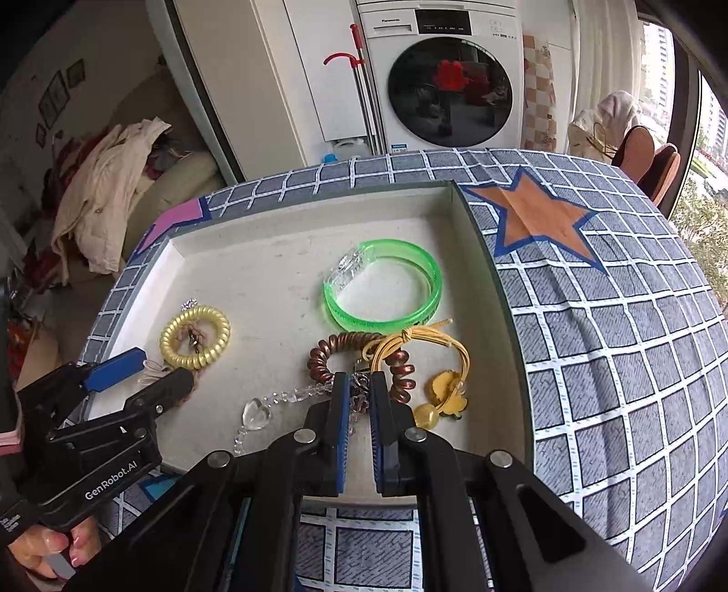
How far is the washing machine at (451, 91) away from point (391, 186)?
Close to 0.977m.
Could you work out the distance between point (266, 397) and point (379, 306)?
approx 0.090m
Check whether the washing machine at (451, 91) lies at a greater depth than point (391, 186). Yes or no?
Yes
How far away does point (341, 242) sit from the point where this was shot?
Maybe 0.220m.
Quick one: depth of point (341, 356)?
About 0.160m from the camera.
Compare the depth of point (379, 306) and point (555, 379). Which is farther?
Point (379, 306) is farther.
